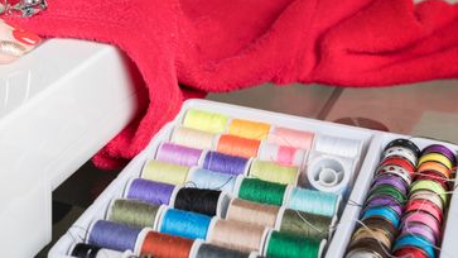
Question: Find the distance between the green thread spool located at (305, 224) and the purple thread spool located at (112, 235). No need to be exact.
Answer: Around 10 centimeters.

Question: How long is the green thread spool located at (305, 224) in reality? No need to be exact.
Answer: I'd put the green thread spool located at (305, 224) at 3 centimeters.

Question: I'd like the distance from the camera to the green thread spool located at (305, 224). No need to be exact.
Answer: 80 centimeters, roughly.

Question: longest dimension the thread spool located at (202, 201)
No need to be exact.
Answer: Somewhere around 3 centimeters.

